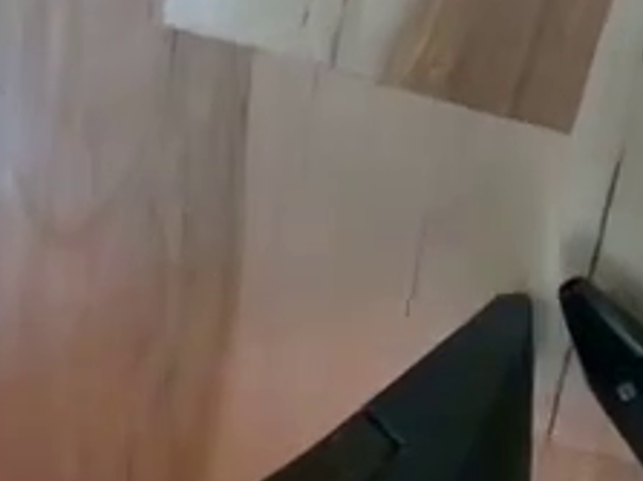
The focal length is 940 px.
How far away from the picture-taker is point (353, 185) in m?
0.10

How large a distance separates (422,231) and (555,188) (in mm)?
16

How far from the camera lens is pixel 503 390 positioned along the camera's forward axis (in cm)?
7.9

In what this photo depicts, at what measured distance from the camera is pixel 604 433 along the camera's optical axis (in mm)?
112

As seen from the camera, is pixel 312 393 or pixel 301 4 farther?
pixel 312 393

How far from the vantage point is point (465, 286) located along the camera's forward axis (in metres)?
0.11

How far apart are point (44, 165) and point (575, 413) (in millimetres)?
67

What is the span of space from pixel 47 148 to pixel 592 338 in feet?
0.21

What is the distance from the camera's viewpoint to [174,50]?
103 mm

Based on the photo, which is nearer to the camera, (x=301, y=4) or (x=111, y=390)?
(x=301, y=4)

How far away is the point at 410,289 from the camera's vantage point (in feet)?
0.36

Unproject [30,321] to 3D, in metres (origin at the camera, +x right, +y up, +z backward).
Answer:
(-0.033, -0.009, -0.124)

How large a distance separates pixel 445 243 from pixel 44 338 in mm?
51

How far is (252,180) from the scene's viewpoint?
4.23 inches

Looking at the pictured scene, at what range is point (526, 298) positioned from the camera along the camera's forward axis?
0.10 meters

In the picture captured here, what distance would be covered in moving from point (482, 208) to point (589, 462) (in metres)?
0.04

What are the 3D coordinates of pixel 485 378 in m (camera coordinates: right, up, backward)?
(0.014, -0.012, -0.080)

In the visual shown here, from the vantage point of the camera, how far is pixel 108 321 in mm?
121

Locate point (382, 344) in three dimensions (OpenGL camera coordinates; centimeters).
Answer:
(0.8, -1.2, -11.3)

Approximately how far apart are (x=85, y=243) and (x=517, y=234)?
1.94 inches
